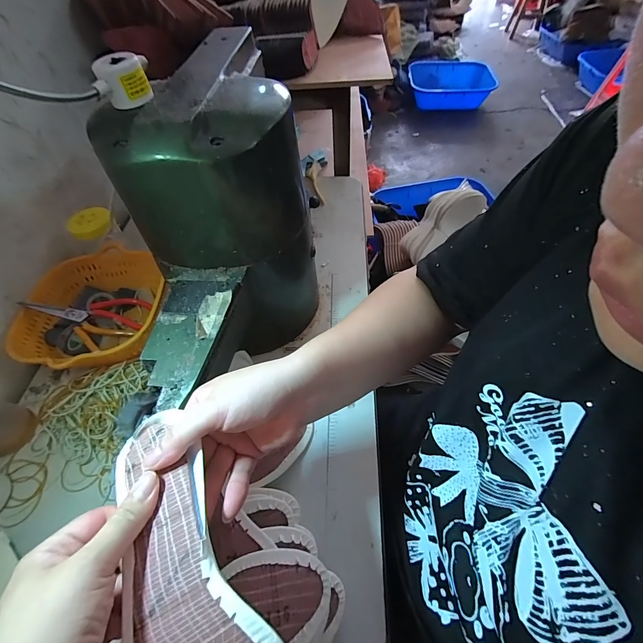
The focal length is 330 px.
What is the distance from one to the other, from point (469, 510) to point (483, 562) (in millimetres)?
50

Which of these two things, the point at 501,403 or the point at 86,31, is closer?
the point at 501,403

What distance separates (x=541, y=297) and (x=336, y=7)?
81.6 cm

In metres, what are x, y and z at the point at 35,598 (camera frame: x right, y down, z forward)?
(-0.139, 0.134, 0.164)

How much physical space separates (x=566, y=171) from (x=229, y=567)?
38.3 cm

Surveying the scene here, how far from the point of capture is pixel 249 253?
0.363m

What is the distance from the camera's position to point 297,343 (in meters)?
0.518

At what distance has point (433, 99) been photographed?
81.51 inches

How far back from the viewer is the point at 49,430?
0.437m

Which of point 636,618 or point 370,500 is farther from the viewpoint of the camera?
point 370,500

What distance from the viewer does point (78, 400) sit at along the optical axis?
431 mm

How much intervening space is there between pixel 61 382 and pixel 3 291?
15.3cm

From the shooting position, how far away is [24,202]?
0.490 metres

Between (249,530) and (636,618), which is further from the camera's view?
(249,530)

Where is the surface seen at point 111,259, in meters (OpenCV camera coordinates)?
(-0.358, -0.108, 0.541)

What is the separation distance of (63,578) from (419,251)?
2.978ft

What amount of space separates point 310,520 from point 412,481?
131 mm

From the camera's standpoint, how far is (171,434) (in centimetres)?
23.5

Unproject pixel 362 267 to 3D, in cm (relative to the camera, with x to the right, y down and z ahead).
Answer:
(7.8, -10.4, 61.0)

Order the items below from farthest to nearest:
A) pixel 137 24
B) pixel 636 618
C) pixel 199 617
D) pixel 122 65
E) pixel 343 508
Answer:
1. pixel 137 24
2. pixel 343 508
3. pixel 122 65
4. pixel 199 617
5. pixel 636 618

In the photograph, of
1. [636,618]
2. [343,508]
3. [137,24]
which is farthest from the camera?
[137,24]

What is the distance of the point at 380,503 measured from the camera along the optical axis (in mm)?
399

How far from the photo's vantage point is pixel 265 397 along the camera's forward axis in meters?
0.244
